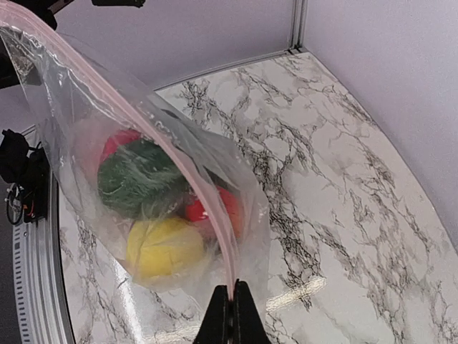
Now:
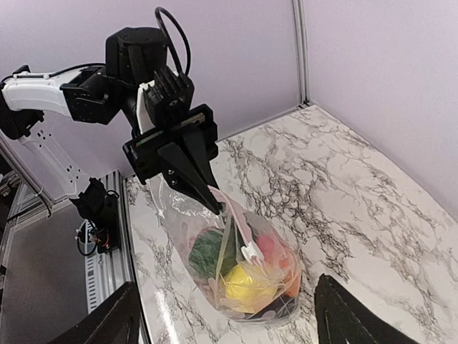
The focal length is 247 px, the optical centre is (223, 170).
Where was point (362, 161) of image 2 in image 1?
[358, 140]
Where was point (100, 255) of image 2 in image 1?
[26, 224]
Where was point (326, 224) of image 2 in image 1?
[296, 224]
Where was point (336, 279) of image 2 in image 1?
[295, 303]
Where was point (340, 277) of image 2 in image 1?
[301, 302]
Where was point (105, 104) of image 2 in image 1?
moved
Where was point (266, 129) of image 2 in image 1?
[240, 74]
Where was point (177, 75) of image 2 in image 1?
moved
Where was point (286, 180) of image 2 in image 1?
[253, 150]
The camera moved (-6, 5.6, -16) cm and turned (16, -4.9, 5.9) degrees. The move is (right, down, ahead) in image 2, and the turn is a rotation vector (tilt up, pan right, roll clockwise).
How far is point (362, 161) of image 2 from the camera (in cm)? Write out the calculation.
Same point in image 1: (358, 140)
Lens distortion: too large to triangulate
Depth ≈ 59.2 cm
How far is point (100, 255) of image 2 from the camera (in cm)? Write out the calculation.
Same point in image 1: (26, 224)
Lens distortion: too large to triangulate
Depth ≈ 55.2 cm
